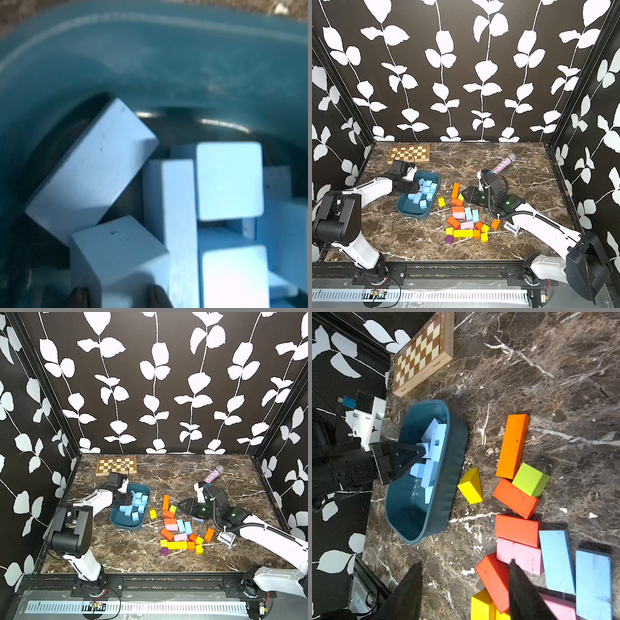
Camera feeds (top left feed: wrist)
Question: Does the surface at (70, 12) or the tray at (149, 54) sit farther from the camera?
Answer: The tray at (149, 54)

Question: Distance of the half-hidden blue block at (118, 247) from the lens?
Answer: 9.7 cm

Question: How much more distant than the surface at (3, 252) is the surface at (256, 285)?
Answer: 2.1 cm

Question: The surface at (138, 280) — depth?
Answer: 8.9 cm

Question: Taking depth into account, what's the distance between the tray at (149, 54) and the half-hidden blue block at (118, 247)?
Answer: 6.8 cm

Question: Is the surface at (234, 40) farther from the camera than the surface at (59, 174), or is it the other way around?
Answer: The surface at (59, 174)

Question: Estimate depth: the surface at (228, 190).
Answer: 11.0 cm

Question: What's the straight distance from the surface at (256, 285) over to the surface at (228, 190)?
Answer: 3.9 cm

